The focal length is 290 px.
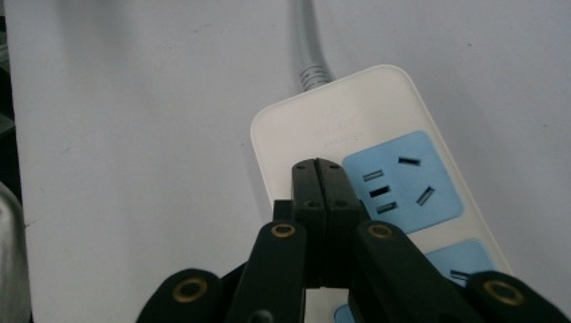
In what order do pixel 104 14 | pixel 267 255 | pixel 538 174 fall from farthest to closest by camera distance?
pixel 104 14, pixel 538 174, pixel 267 255

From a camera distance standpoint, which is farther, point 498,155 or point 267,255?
point 498,155

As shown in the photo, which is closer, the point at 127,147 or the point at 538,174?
the point at 538,174

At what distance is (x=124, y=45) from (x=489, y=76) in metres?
0.21

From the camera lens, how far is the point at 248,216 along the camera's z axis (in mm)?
144

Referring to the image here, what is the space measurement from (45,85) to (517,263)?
277 mm

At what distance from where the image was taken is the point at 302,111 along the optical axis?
0.12 metres

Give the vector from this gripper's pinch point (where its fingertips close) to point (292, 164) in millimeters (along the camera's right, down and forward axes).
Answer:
(-6, -5, 4)

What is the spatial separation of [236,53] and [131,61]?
6.9 cm

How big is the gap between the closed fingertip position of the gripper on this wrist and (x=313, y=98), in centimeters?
3.4

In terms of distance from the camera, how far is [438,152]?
10.7 cm

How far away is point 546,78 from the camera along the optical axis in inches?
5.37

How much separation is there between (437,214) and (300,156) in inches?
2.09

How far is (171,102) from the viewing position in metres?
0.17

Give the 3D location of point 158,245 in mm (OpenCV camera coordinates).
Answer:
(-64, 43, 148)

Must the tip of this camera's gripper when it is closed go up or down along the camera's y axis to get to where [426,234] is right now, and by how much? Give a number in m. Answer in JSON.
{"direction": "down", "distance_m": 0.019}

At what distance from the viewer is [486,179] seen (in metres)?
0.13

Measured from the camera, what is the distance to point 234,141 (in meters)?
0.16

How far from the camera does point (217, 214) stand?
0.15m

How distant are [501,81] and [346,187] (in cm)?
11.4

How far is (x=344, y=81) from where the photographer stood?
122 mm

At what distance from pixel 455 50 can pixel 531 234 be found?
0.09 metres

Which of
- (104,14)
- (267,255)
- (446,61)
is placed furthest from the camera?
(104,14)

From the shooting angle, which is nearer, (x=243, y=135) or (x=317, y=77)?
(x=317, y=77)

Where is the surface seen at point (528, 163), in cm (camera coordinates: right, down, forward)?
(10.7, 0.1, 12.8)

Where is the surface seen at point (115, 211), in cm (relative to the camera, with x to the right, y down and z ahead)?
(-9.2, 2.7, 15.7)

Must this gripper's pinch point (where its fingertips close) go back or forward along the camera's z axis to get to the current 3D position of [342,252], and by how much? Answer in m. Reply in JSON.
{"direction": "back", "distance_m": 0.038}
